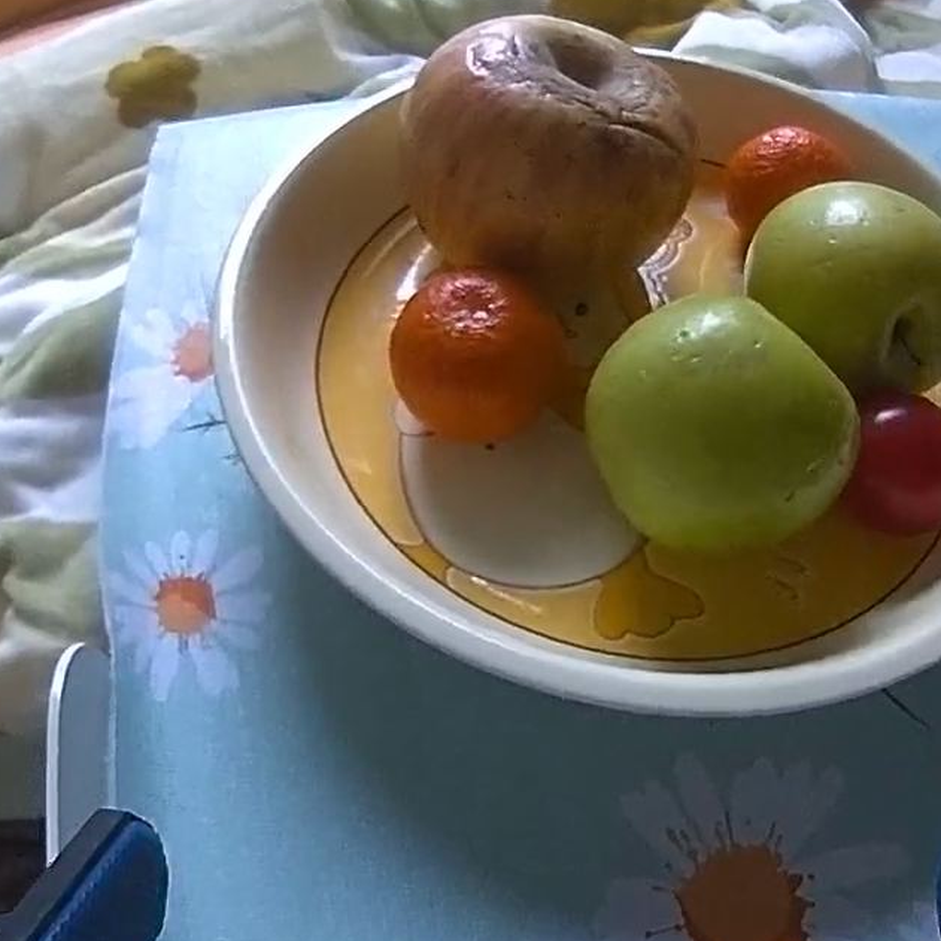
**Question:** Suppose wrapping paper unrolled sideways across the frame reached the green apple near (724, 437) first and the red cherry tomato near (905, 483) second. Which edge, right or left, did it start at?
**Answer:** left

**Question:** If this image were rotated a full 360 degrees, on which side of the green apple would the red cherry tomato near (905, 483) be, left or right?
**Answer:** right

